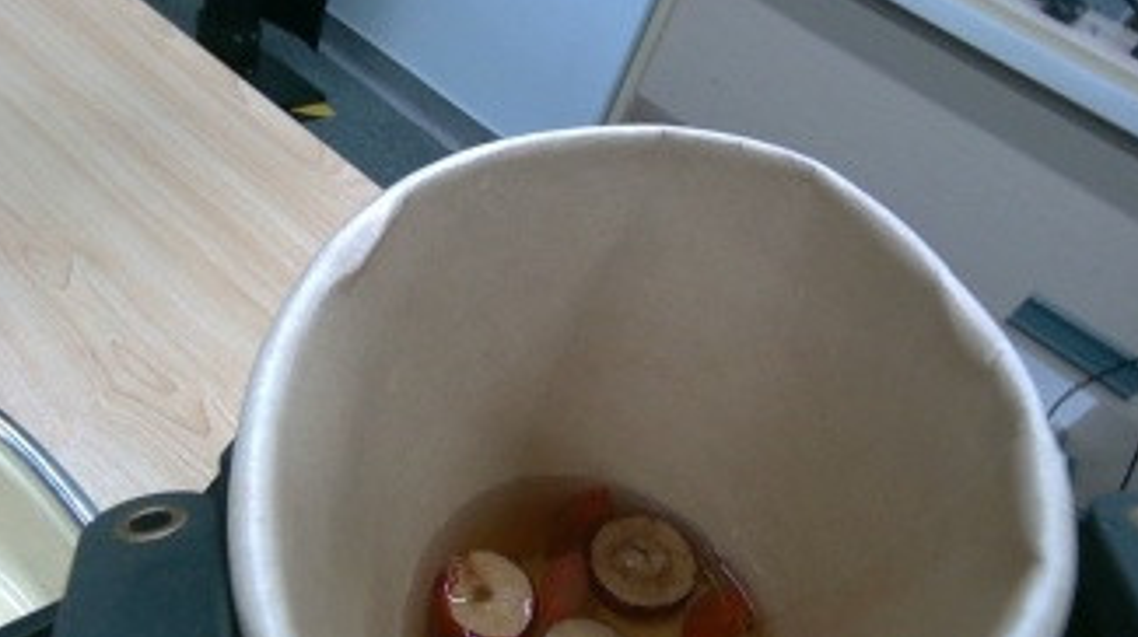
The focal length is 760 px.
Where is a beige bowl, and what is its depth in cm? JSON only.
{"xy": [625, 306], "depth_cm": 11.7}
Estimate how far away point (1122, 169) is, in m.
1.063
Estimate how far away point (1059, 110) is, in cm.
108.0
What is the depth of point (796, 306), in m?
0.100
